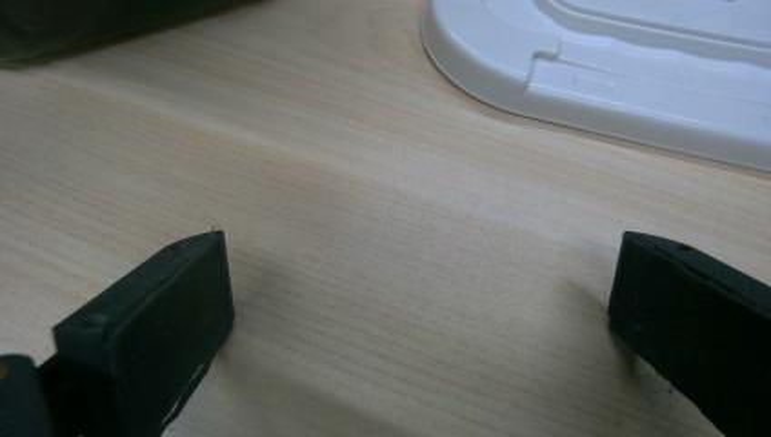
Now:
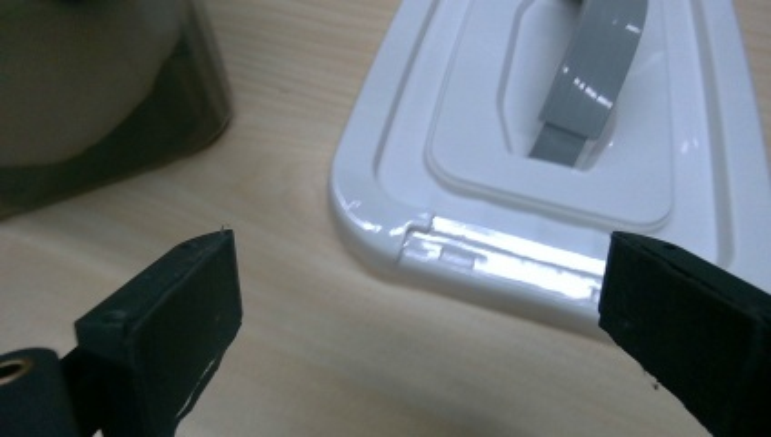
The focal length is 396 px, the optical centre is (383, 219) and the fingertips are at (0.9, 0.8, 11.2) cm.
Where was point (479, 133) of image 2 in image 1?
out of view
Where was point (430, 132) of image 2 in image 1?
out of view
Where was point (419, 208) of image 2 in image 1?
[543, 34]
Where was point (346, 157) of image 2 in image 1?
out of view
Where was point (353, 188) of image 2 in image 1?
[461, 18]
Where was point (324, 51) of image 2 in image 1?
out of view
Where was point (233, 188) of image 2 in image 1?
[311, 33]
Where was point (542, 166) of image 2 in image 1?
out of view
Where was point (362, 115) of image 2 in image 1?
out of view
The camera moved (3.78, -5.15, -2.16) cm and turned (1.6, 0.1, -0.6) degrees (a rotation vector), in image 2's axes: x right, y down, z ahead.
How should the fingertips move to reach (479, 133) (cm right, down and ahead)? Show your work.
Same point in image 1: out of view, so can't triangulate
Estimated depth ~ 17.3 cm
Right of the camera = (x - centre x) * depth / focal length = (479 - 383) * 17.3 / 396 = 4.2 cm
Down from the camera = (y - centre y) * depth / focal length = (133 - 219) * 17.3 / 396 = -3.8 cm
From the fingertips = (right, down, depth) - fingertips = (4.2, -3.8, 17.3) - (0.9, 0.8, 11.2) = (3.3, -4.6, 6.1) cm
Is that point where the fingertips would close? no
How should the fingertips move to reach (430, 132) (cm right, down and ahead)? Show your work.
Same point in image 1: out of view, so can't triangulate
Estimated depth ~ 17.3 cm
Right of the camera = (x - centre x) * depth / focal length = (430 - 383) * 17.3 / 396 = 2.1 cm
Down from the camera = (y - centre y) * depth / focal length = (132 - 219) * 17.3 / 396 = -3.8 cm
From the fingertips = (right, down, depth) - fingertips = (2.1, -3.8, 17.3) - (0.9, 0.8, 11.2) = (1.2, -4.6, 6.1) cm
Is that point where the fingertips would close? no
